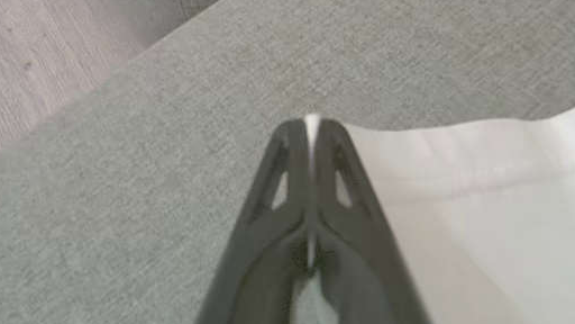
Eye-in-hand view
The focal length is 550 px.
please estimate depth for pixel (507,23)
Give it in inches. 7.0
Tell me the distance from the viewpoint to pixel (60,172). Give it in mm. 205
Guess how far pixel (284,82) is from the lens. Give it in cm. 19.2
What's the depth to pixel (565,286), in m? 0.137
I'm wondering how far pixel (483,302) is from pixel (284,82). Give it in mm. 96
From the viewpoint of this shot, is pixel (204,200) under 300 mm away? Yes
